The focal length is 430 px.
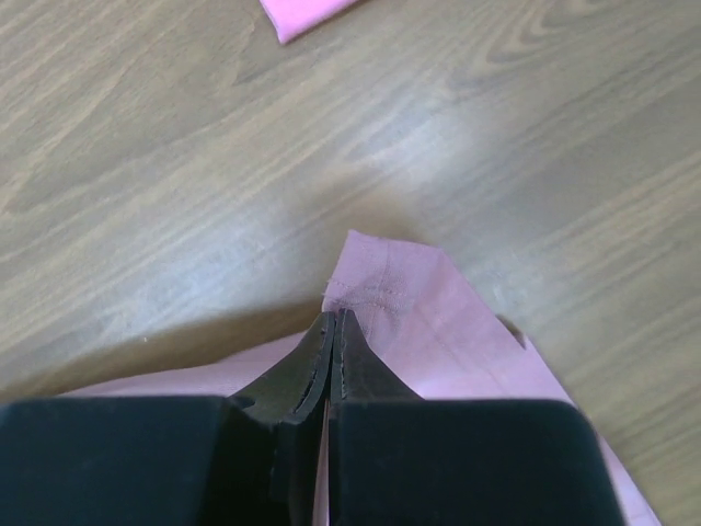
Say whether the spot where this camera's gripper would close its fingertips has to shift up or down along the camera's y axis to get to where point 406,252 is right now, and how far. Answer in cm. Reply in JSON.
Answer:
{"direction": "up", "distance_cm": 2.6}

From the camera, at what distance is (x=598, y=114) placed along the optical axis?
205 mm

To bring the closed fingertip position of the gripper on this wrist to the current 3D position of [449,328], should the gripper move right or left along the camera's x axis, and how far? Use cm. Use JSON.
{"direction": "right", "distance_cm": 5.5}

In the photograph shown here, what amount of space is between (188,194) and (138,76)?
2.37 inches

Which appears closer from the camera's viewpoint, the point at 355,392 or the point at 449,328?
the point at 355,392

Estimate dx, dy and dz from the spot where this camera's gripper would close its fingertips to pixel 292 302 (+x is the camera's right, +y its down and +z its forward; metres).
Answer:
(-0.025, 0.000, 0.073)

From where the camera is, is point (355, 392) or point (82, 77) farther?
point (82, 77)

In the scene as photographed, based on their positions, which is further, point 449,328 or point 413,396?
point 449,328

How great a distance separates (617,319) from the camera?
221 mm

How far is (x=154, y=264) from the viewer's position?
21.9 cm

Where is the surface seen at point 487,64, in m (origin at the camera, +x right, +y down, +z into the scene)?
(0.064, -0.095, 0.202)

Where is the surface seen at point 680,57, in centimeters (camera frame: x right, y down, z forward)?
(15.4, -9.8, 20.1)

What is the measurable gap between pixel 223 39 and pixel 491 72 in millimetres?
127

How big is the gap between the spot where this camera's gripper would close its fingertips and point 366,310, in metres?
0.064

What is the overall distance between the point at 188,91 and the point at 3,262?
131 mm

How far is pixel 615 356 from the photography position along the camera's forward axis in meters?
0.224

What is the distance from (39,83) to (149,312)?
12.2 cm

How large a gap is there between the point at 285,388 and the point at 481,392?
172 mm

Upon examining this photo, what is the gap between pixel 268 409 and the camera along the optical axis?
0.070m

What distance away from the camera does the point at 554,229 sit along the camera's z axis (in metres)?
0.214

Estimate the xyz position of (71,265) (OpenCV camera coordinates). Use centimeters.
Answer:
(-14.4, 0.0, 22.0)

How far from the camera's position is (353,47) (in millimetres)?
202

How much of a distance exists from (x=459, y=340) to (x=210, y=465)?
204 mm

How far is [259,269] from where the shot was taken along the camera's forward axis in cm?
21.9

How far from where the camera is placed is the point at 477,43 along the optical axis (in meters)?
0.201
